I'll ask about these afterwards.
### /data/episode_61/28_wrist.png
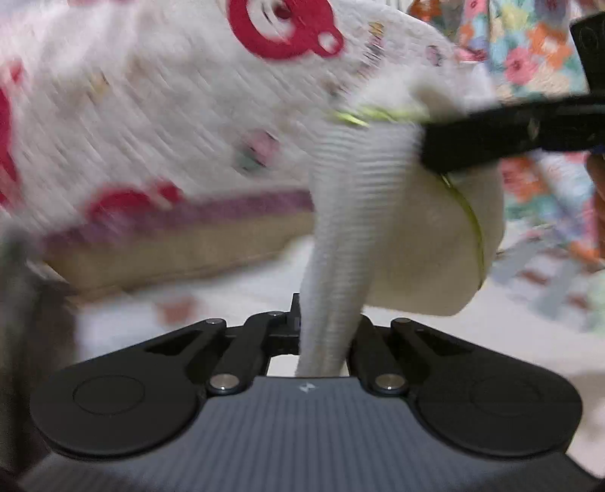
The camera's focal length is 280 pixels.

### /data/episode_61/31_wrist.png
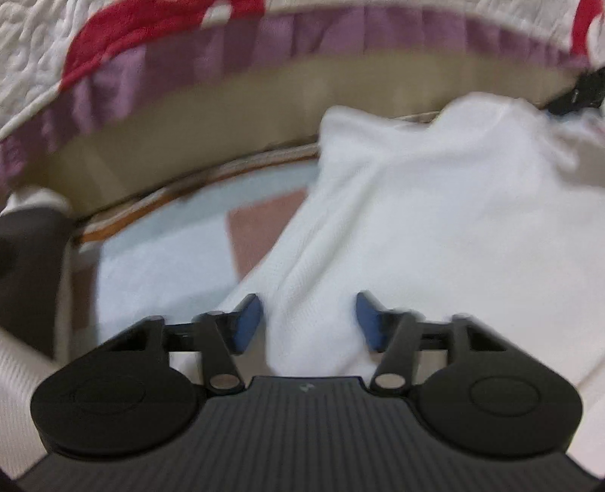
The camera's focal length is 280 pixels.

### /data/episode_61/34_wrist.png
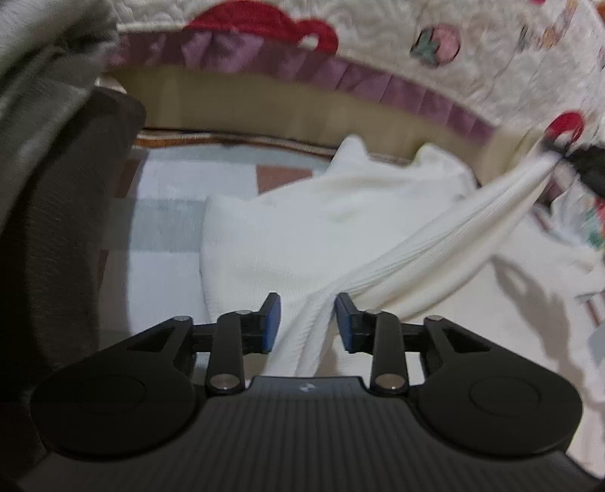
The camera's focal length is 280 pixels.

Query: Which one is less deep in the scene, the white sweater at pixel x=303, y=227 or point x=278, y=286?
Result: point x=278, y=286
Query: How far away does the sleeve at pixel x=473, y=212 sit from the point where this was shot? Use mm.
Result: approx. 172 millimeters
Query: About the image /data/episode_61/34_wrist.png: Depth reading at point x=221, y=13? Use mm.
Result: approx. 222 millimeters
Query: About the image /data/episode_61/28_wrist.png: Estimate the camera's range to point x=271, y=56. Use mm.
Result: approx. 405 millimeters
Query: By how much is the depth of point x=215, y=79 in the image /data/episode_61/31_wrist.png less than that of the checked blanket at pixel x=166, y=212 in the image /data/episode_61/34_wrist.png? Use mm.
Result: 38 millimeters
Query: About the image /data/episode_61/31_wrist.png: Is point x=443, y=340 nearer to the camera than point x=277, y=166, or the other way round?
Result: point x=443, y=340
